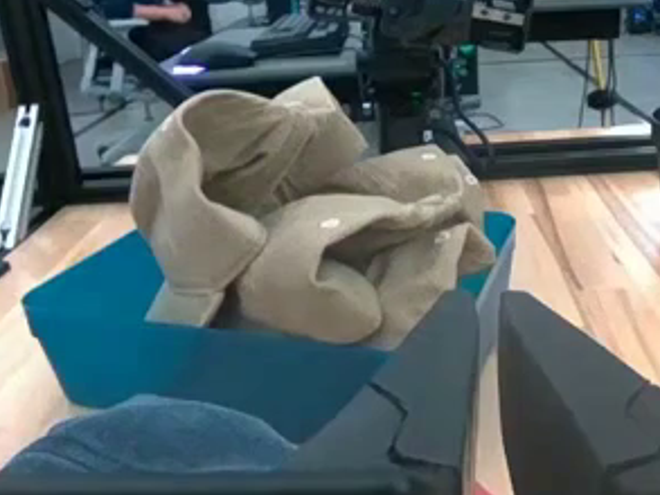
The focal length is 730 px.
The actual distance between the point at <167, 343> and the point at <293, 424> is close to 7.8 centimeters.
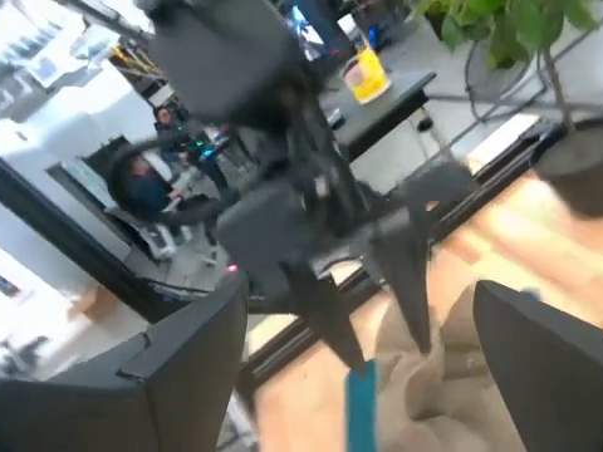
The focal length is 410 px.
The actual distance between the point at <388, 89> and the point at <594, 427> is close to 115.7 centimeters.
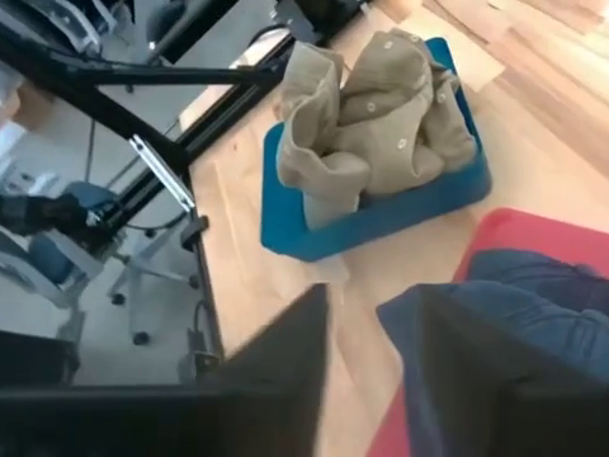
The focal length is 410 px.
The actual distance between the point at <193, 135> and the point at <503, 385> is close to 81.0 centimeters.
